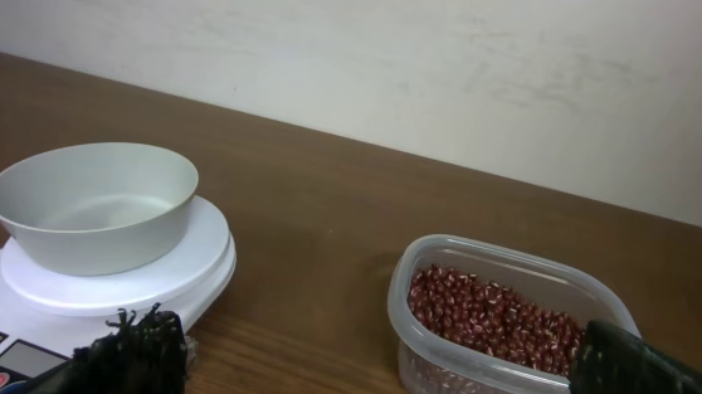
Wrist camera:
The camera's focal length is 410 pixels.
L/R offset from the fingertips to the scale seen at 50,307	20 centimeters left.
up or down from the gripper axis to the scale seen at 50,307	Down.
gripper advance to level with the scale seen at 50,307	12 centimeters.
